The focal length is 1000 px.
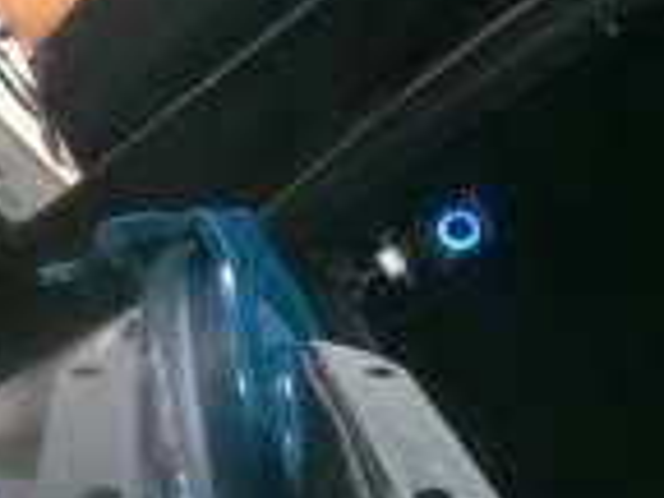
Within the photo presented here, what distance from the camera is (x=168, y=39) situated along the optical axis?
5.879 feet

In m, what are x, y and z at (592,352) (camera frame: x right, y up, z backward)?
(0.305, -0.129, -1.279)

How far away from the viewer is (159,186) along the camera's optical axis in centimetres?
128.9

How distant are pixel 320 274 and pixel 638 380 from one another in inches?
16.27

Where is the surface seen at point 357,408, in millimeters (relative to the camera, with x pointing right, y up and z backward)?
(2, -15, -95)

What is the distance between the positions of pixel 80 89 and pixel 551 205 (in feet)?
2.98

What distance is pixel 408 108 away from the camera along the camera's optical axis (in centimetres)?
135.1

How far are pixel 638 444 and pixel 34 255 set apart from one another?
755mm

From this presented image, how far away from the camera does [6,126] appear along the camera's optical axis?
1531mm

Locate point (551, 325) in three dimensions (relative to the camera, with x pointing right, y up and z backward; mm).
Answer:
(262, -98, -1309)

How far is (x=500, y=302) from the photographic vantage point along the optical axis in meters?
1.34

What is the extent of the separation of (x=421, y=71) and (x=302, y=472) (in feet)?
4.20

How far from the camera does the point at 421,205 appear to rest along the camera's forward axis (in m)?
1.41

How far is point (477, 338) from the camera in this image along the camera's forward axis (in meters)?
1.34

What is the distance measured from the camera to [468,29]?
1.35 m

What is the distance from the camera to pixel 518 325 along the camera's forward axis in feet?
4.35

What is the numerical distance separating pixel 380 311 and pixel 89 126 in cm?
71.3

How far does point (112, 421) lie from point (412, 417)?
2.8 centimetres
